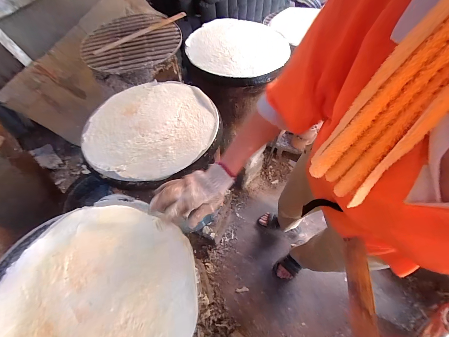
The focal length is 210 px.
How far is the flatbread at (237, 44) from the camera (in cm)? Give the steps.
Edges: (185, 41), (290, 53)
Actual size ≈ 38.7 cm
Size in pixels = sqrt((290 - 185)^2 + (53 - 41)^2) = 106 px
Distance = focal length * actual size / size in pixels = 210 * 38.7 / 106 = 76.7 cm
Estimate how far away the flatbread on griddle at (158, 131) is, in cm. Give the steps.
Edges: (82, 131), (217, 131)
Actual size ≈ 37.9 cm
Size in pixels = 217 - 82 = 135 px
Distance = focal length * actual size / size in pixels = 210 * 37.9 / 135 = 59.0 cm
